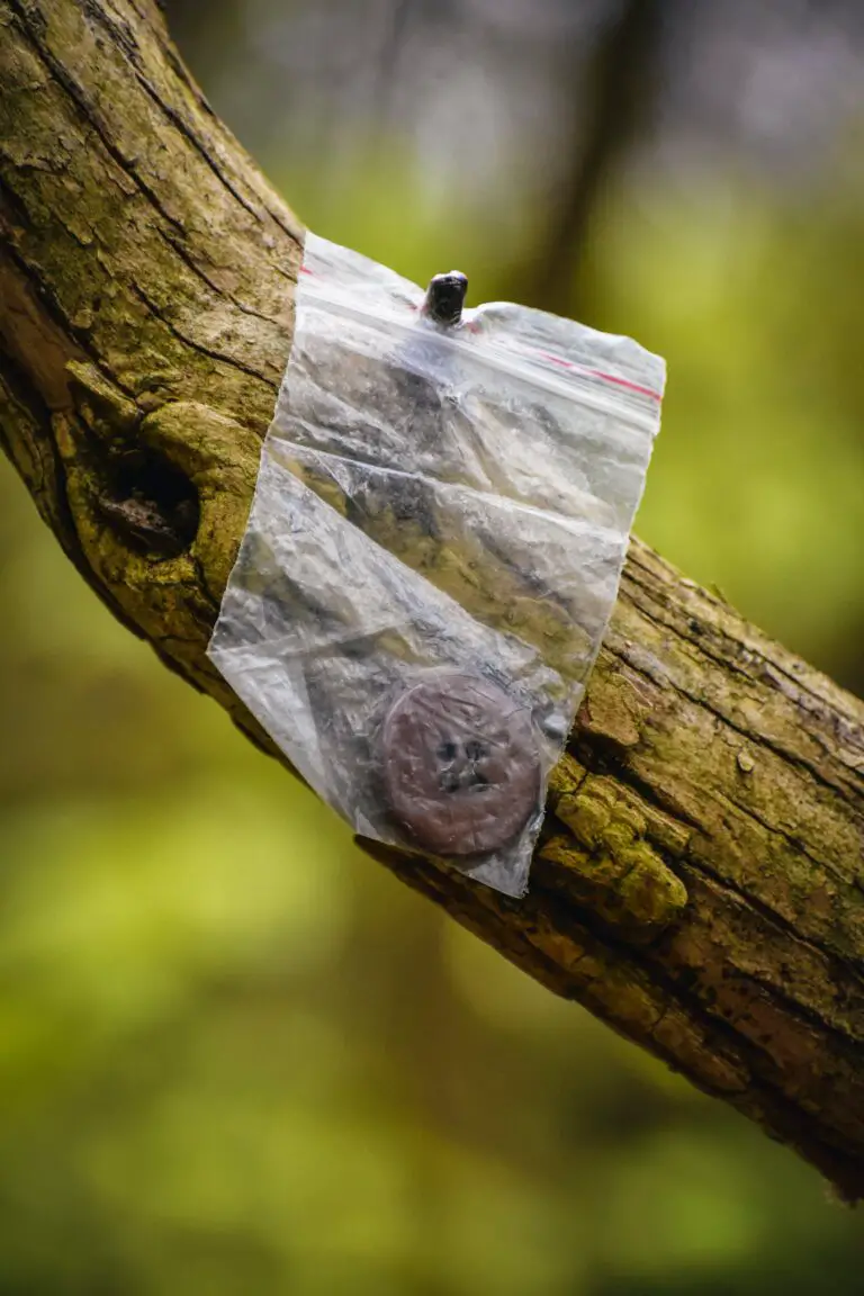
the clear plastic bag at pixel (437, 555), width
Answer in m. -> 0.053 metres
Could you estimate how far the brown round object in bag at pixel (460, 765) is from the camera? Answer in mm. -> 146 millimetres
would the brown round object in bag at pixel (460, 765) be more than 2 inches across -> no
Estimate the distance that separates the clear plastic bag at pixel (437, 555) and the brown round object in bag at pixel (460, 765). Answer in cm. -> 3.1 centimetres
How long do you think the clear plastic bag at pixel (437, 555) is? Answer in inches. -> 3.0 inches
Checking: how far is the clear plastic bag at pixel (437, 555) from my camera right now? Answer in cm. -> 15.6 centimetres
